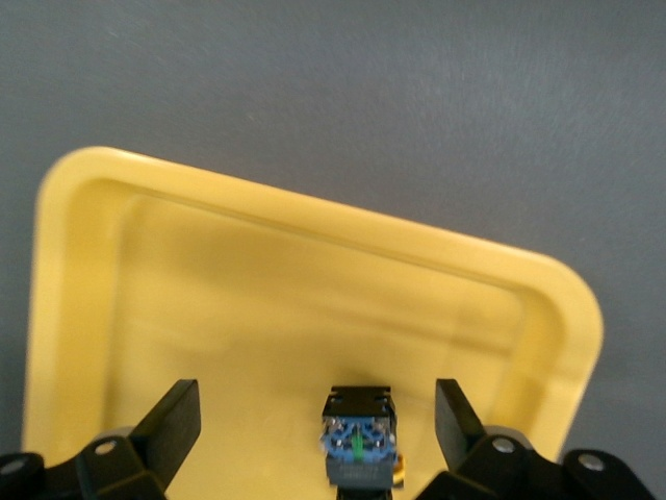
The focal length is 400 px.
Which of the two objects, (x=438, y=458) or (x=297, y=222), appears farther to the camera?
(x=438, y=458)

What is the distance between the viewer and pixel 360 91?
0.629 ft

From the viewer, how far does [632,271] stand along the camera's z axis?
18.8 cm

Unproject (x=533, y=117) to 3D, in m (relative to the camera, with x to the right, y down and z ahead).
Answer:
(0.090, -0.061, 0.182)

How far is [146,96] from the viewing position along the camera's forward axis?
0.684 ft

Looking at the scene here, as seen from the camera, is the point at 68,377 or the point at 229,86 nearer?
the point at 229,86

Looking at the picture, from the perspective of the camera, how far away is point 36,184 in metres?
0.23

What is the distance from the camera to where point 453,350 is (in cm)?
20.7

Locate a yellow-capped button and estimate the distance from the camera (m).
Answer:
(359,438), 0.191 m

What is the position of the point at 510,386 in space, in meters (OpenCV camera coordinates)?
(0.087, 0.068, 0.201)

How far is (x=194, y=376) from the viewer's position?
0.23 meters

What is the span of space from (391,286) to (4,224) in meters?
0.23

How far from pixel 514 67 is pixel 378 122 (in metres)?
0.07

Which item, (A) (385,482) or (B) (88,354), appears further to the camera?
(B) (88,354)

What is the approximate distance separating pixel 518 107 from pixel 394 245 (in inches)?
3.34

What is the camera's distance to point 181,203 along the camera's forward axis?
0.702ft

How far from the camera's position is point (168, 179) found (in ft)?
0.61

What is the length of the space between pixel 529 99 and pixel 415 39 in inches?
2.30
